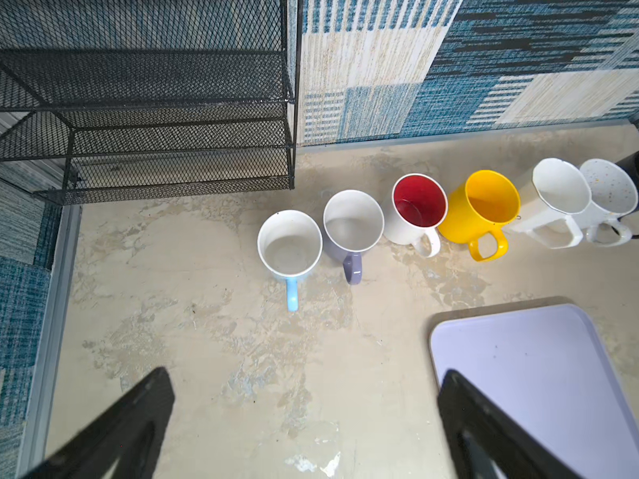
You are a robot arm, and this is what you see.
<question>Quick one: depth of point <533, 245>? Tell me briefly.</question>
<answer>Roughly 489 millimeters from the viewpoint.</answer>
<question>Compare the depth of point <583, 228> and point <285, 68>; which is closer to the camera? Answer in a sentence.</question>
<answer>The nearer one is point <285, 68>.</answer>
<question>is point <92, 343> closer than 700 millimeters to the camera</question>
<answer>yes</answer>
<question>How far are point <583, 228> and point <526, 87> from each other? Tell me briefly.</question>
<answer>approx 252 millimeters</answer>
